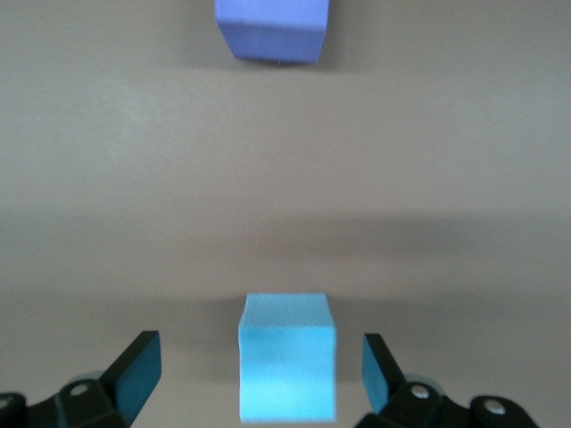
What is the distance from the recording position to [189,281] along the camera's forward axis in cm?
25.7

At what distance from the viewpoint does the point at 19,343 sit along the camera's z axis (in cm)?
26.2

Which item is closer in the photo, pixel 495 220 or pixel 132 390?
pixel 132 390

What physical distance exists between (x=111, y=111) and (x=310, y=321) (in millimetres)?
198

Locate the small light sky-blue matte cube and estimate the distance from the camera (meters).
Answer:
(287, 367), 0.210 meters

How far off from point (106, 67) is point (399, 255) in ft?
0.812

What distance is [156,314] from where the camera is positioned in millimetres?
260

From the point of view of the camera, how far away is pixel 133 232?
25.2cm

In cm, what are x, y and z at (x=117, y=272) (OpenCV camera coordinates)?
(-12.7, 4.3, 25.6)

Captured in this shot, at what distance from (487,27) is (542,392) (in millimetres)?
281

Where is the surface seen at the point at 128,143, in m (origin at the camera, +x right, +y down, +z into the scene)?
(-0.113, -0.051, 0.244)

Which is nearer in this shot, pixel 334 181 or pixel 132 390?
pixel 132 390

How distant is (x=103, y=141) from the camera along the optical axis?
24.3 cm

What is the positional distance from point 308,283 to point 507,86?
200mm

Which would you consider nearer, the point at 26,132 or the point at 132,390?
the point at 132,390

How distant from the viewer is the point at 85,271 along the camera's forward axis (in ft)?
0.838

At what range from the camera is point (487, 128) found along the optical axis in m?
0.245

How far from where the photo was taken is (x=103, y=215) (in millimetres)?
250
